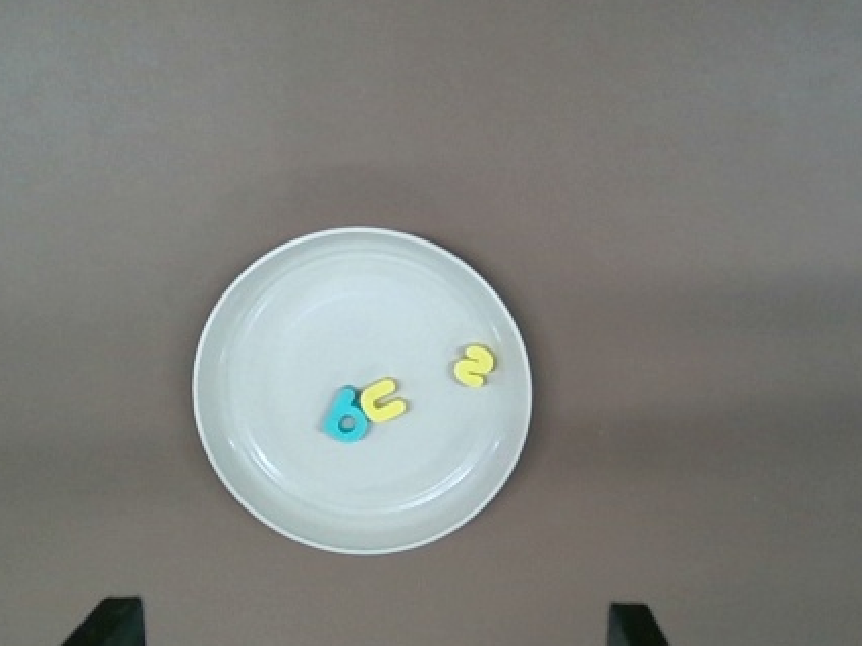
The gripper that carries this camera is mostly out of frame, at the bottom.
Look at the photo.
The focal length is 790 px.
Q: left or right of the jaws: the beige plate at x=270, y=475
A) left
B) right
A: A
Q: What advance is still needed to bring the fingertips level with the beige plate at x=270, y=475?
A) 32.0 centimeters
B) 20.3 centimeters
A: A
